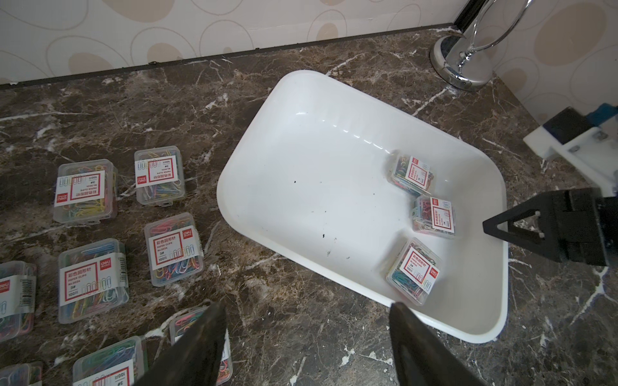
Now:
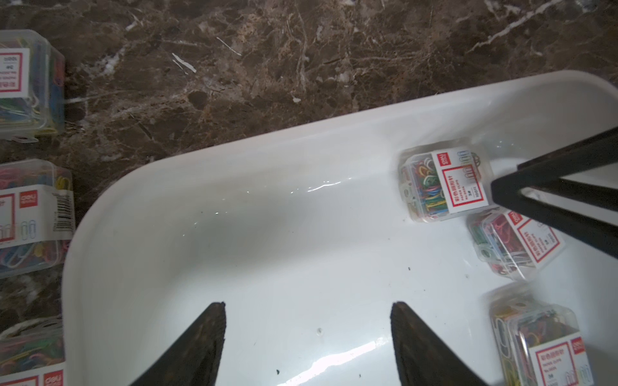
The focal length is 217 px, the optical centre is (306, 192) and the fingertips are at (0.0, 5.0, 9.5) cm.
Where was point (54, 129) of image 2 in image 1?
[184, 196]
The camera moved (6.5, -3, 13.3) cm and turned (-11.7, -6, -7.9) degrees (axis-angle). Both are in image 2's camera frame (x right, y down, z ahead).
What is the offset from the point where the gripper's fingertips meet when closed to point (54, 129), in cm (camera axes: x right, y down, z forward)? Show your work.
Match in image 1: (184, 196)
Lens distortion: small
Without the rotation = (184, 196) rotated by (11.7, 6, 7.9) degrees = (213, 137)
Disparity in x = 213 - 54 = 159 px
Pixels from centre = 213 - 306 = -93 px
Depth = (focal length * move right - pixels from centre * move ahead) / disparity = (217 * 6.5 - (-93) * 13.3) / 159 = (1410.5 - (-1236.9)) / 159 = 2647.4 / 159 = 16.7 cm
Right of the camera ~ -19.5 cm
Down from the camera ~ -4.5 cm
From the fingertips = (right, down, depth) - fingertips = (-19.5, -4.5, 16.7) - (0.0, 5.0, 9.5) = (-19.5, -9.5, 7.2) cm
Is that point where the fingertips would close? no
